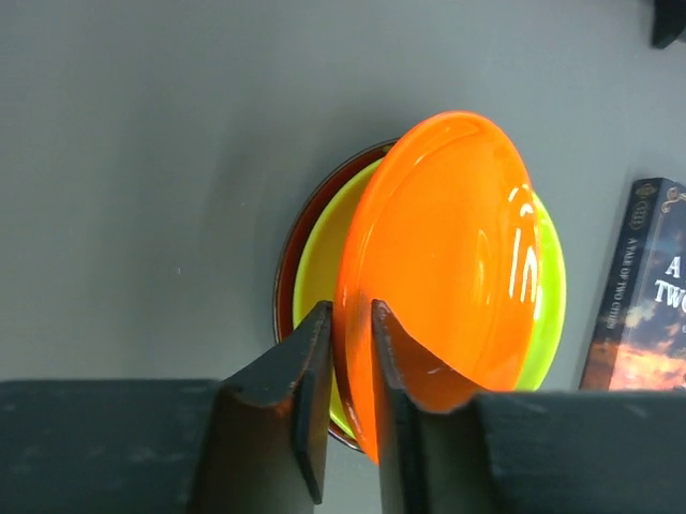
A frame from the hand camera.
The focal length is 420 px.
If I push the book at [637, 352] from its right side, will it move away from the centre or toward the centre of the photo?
toward the centre
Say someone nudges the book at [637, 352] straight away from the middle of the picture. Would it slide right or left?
right
